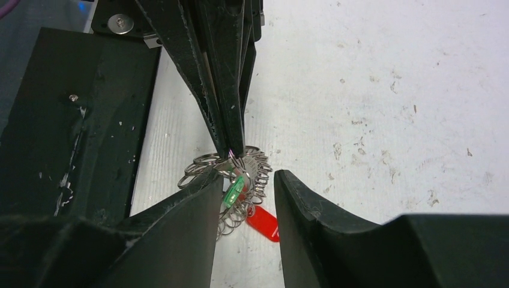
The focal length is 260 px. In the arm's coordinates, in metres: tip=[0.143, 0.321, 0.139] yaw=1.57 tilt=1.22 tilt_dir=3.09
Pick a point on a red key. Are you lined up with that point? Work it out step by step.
Red key: at (262, 221)
Where the gripper would land if lowered straight down: (229, 204)
Gap right in the image: about 0.035 m
Gap up in the image: about -0.017 m
Image right, in the arm's axes = (cos(yaw), sin(yaw)) = (cos(1.57), sin(1.57)) = (0.001, 1.000)
Image up, in the arm's axes = (-sin(yaw), cos(yaw)) = (-1.000, 0.001)
Move = gap right * image right + gap up * image up = 0.035 * (0.001, 1.000) + (-0.017) * (-1.000, 0.001) = (0.017, 0.035) m
New position = tip + move = (0.143, 0.321) + (0.017, 0.035) = (0.160, 0.356) m
Distance to move = sqrt(0.017^2 + 0.035^2) = 0.039 m
Lined up (within 0.02 m)? 0.039 >= 0.02, so no
